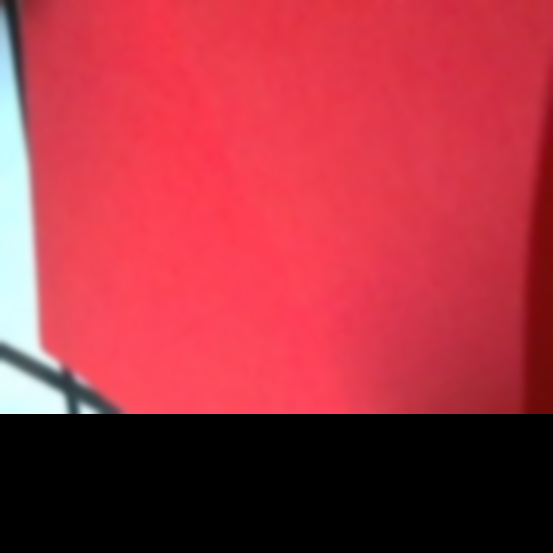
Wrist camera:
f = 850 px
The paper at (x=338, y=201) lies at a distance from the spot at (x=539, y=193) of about 2.3 centimetres.
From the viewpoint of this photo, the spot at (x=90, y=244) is 12.3 centimetres away.
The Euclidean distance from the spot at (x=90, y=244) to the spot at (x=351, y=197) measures 5.4 centimetres.
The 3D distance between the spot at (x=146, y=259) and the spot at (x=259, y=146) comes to 3.1 centimetres.
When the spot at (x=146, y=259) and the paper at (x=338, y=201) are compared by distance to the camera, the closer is the paper at (x=338, y=201).
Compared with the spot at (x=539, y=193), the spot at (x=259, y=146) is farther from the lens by 2.6 centimetres.
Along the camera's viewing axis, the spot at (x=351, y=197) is 8.0 centimetres out.
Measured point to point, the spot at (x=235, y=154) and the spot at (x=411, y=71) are 2.8 centimetres apart.
